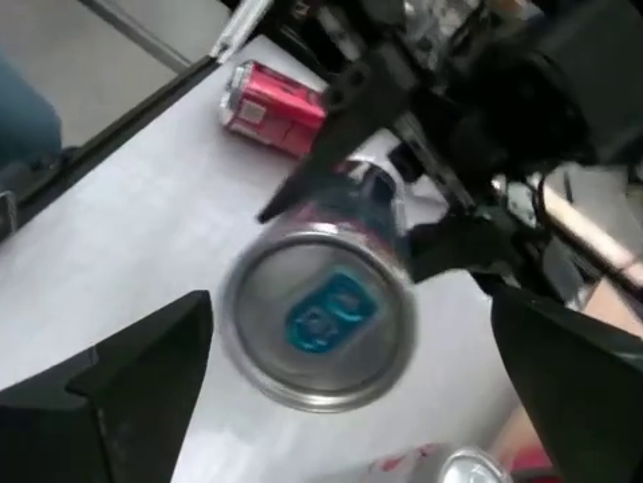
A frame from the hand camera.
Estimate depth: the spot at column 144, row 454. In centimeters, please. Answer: about 7.1 centimeters
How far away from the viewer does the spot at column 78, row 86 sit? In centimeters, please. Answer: about 123.4 centimeters
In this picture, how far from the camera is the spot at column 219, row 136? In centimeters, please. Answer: about 40.0 centimeters
